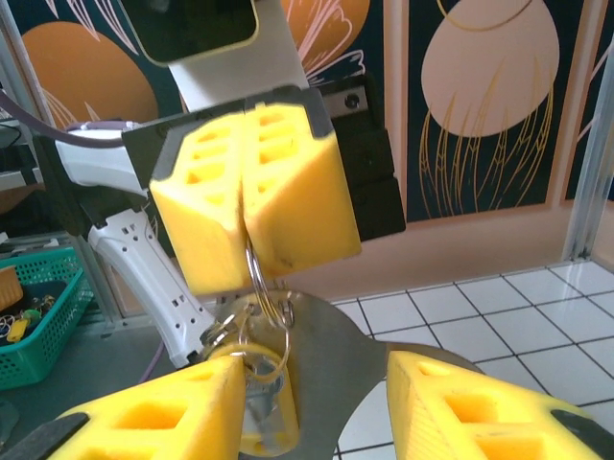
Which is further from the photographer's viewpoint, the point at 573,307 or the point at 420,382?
the point at 573,307

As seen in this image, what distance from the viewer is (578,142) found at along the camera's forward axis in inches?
29.72

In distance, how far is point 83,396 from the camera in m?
0.60

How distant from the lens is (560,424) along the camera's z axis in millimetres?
59

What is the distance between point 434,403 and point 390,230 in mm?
98

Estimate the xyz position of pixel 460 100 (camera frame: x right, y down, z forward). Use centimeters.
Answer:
(28.4, -24.7, 69.3)

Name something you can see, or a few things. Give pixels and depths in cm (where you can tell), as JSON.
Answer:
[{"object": "keyring", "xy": [257, 273]}, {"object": "teal basket", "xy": [38, 307], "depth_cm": 69.1}, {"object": "yellow-headed key", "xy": [271, 417]}, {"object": "broad silvery key", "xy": [360, 369]}]

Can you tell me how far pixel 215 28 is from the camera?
0.14 metres

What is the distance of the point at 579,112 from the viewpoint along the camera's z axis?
0.73 meters

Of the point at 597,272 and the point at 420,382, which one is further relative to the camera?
the point at 597,272

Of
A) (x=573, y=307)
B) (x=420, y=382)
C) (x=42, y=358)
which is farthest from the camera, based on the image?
(x=573, y=307)

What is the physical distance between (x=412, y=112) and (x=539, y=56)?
0.816 ft

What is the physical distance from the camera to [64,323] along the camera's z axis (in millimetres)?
699

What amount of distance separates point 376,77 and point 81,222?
1.683 ft

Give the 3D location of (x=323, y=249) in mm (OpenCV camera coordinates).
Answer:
(4, 4, 94)

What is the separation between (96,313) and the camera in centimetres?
79.7

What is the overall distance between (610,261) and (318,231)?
95.1 centimetres

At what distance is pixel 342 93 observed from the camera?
155mm
